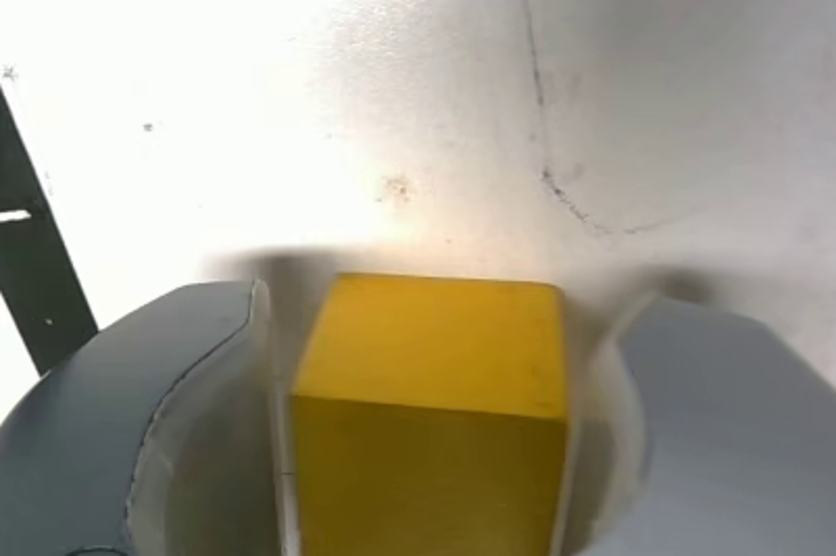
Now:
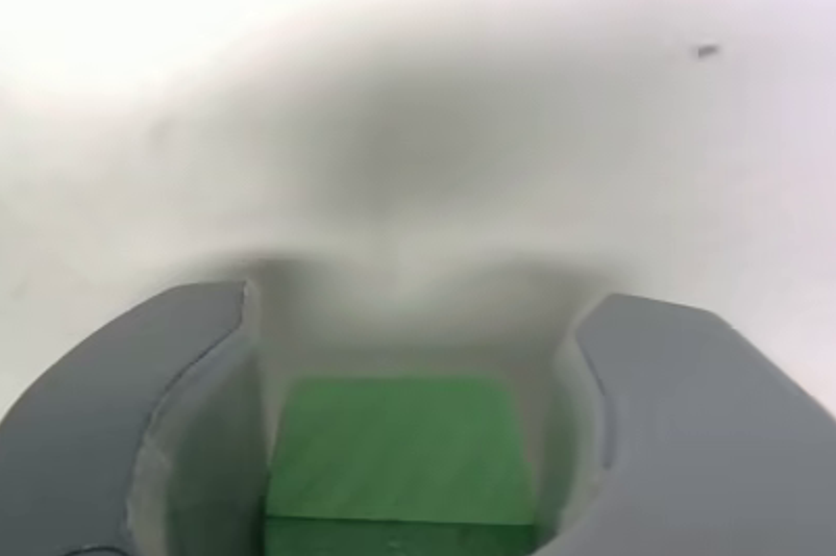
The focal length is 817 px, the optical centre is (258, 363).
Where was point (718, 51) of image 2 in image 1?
out of view
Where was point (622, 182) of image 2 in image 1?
out of view
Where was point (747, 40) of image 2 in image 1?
out of view
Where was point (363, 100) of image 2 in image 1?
out of view
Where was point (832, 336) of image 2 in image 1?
out of view
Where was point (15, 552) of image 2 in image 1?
on the gripper
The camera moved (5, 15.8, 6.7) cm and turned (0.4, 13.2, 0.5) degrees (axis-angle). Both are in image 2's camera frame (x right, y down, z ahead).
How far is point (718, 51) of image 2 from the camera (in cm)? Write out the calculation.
In image 1: out of view, so can't triangulate
Estimated depth ≈ 14.8 cm
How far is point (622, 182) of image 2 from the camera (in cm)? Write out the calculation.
In image 1: out of view, so can't triangulate
Estimated depth ≈ 16.2 cm
